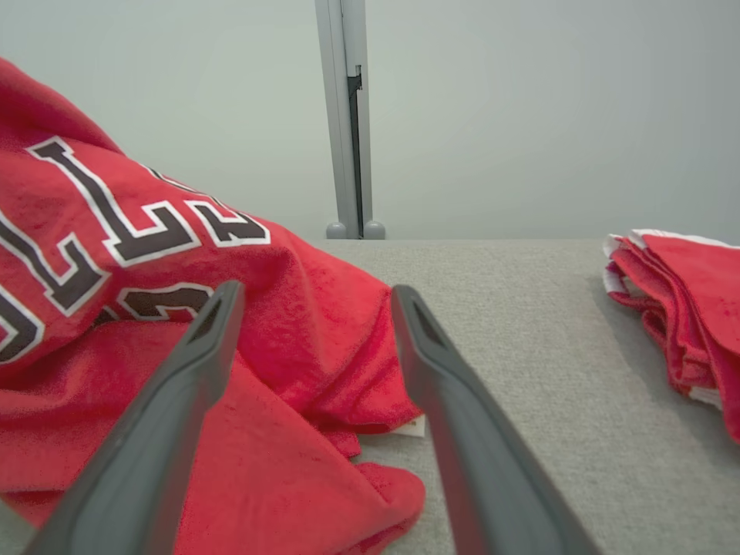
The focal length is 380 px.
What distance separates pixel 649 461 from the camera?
0.195 metres

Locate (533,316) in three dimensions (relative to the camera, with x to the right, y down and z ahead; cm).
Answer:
(11.6, 2.7, 28.5)

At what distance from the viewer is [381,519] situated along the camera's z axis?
157 mm

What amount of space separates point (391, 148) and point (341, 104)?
0.104 meters

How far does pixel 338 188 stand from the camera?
65.4 centimetres

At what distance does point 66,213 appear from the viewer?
11.1cm

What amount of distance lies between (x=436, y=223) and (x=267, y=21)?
41.1 centimetres

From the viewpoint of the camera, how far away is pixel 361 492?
158mm

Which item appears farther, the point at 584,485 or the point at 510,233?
the point at 510,233

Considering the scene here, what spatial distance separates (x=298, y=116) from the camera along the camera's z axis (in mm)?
589

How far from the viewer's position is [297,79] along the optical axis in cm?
55.7

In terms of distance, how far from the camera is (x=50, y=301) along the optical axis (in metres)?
0.110

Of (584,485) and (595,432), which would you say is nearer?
(584,485)

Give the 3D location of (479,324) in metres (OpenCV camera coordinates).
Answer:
(0.076, 0.033, 0.277)

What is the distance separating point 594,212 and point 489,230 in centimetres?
15.8

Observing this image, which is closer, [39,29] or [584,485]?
[584,485]

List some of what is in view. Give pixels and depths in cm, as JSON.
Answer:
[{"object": "folded cloth", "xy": [717, 323], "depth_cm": 20.1}, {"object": "garment", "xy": [60, 270], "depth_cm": 11.0}]

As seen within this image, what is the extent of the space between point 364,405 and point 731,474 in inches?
6.93
